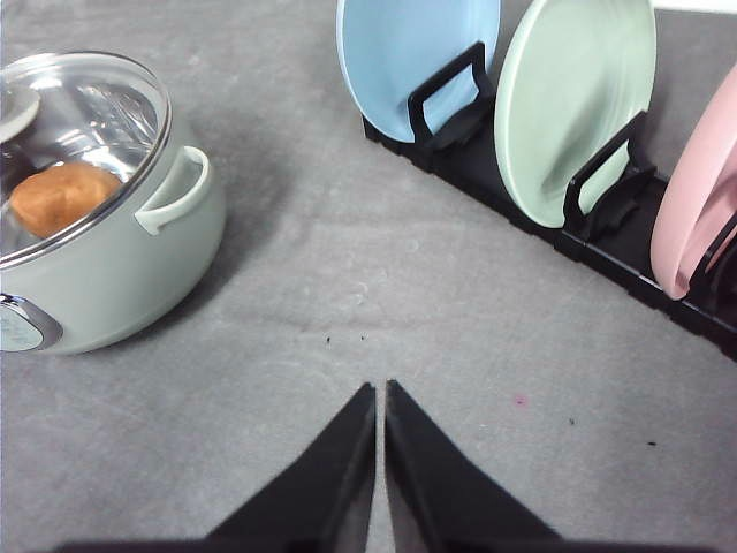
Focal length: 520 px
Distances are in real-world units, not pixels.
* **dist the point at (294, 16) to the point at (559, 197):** 48.3 cm
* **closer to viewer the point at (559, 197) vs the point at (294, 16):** the point at (559, 197)
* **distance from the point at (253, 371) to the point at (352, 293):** 10.6 cm
